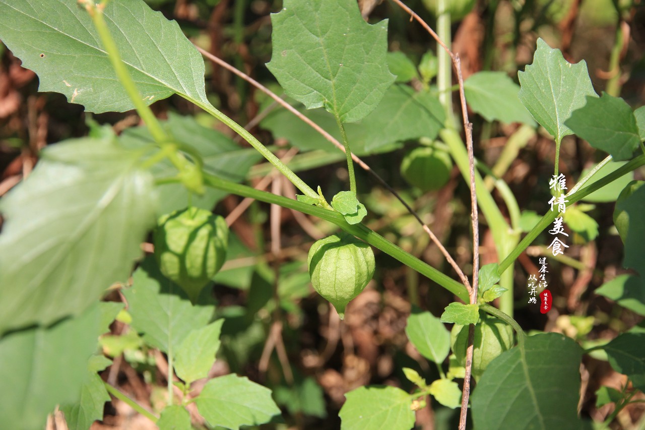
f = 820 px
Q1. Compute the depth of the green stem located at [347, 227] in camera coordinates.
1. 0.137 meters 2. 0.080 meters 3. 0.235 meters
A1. 3. 0.235 meters

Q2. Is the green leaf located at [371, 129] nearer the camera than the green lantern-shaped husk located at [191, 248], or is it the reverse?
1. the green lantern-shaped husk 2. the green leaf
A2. 1. the green lantern-shaped husk

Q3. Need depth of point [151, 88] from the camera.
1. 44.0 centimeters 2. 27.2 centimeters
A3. 2. 27.2 centimeters

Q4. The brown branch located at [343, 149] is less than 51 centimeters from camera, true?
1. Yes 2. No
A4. 1. Yes

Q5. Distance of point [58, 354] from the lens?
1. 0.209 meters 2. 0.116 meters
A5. 1. 0.209 meters

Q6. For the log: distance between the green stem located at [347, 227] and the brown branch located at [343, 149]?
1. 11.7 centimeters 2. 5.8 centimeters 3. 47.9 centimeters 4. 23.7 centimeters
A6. 2. 5.8 centimeters

